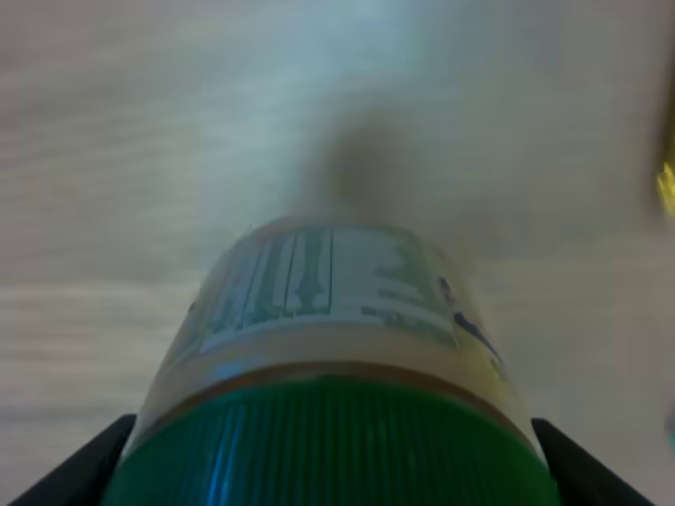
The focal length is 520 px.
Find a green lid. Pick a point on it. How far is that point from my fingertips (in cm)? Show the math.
Where the fingertips would meet: pixel (348, 445), depth ≈ 9.5 cm
Green lid: pixel (334, 460), depth ≈ 5.9 cm
Ahead = object depth - fingertip depth = 5.9 - 9.5 = -3.6 cm
Right of the fingertips ≈ -0.2 cm
Down from the fingertips ≈ -1.2 cm
Distance = √(ahead² + right² + down²) = √((-3.6)² + (-0.2)² + (-1.2)²) = 3.8 cm
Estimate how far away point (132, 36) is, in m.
0.24
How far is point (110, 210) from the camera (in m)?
0.26
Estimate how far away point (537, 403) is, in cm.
29.5
